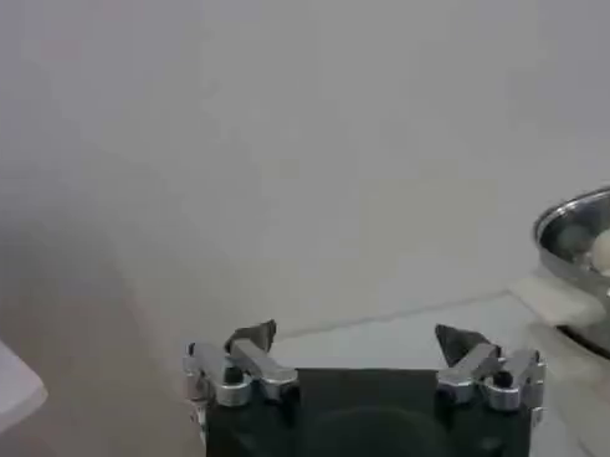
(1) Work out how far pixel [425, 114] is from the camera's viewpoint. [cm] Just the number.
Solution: 64.3
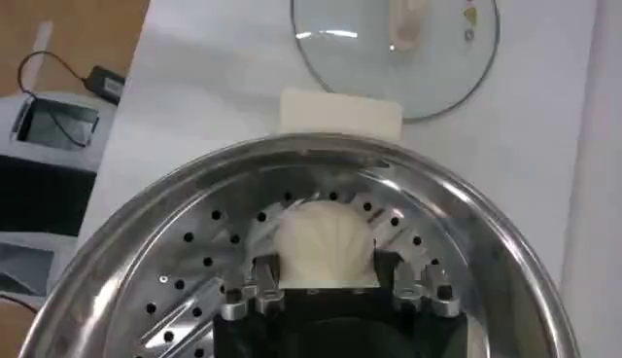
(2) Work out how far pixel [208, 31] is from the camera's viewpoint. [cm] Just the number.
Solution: 40.5
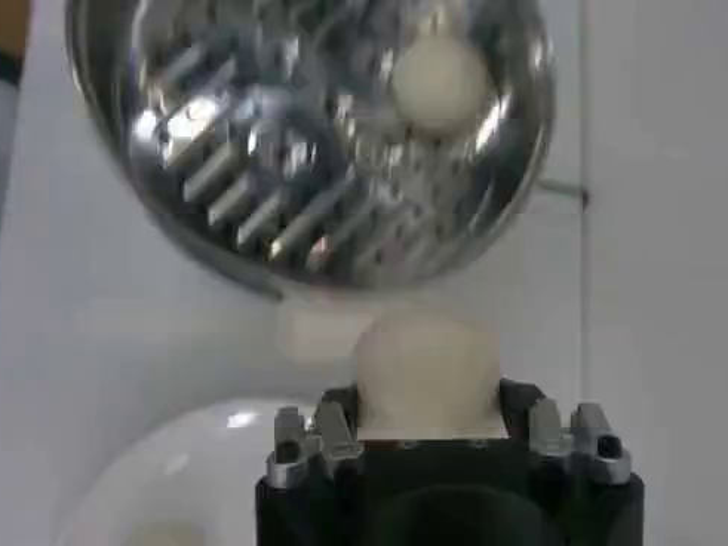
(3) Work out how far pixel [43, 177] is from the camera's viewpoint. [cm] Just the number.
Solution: 46.4
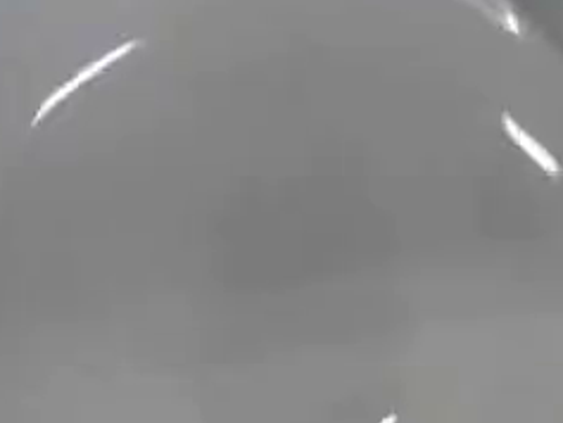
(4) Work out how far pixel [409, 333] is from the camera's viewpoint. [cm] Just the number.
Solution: 33.4
